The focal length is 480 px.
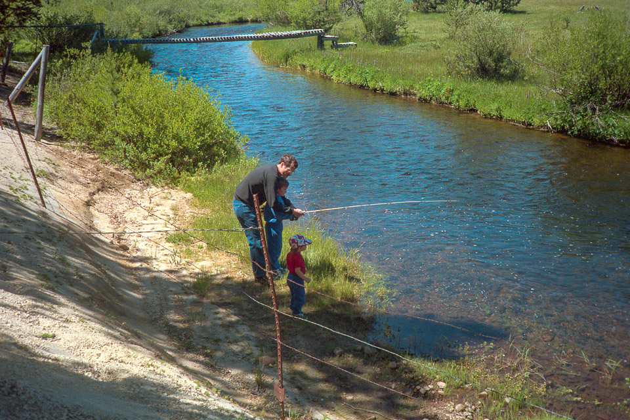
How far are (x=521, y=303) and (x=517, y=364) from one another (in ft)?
5.19

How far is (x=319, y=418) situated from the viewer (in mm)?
4562

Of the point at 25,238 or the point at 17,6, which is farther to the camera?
the point at 17,6

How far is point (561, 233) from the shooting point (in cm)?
965

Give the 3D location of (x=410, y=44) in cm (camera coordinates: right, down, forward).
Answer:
(603, -1047, 3031)

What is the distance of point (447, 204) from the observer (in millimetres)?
11289

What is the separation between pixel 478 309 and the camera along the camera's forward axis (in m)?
7.06

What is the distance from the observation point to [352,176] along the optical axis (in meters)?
13.0

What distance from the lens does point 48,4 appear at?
20.0 metres

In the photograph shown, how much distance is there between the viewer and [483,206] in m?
11.0

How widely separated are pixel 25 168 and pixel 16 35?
43.9ft

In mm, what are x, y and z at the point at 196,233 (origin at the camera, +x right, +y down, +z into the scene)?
(-2033, 411, 8234)

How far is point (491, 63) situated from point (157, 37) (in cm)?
3525

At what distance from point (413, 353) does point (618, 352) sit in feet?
8.66

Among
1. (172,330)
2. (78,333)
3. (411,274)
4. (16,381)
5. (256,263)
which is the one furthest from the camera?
(411,274)

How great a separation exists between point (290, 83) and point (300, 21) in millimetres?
14177

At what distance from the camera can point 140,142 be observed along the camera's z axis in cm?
1051

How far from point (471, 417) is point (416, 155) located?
10386mm

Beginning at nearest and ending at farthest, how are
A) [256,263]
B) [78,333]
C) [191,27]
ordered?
[78,333]
[256,263]
[191,27]

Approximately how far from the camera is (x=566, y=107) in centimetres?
1590

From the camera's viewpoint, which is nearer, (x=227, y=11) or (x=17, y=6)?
(x=17, y=6)

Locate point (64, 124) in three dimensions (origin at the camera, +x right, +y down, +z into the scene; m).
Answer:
(-6.04, -2.07, 11.58)
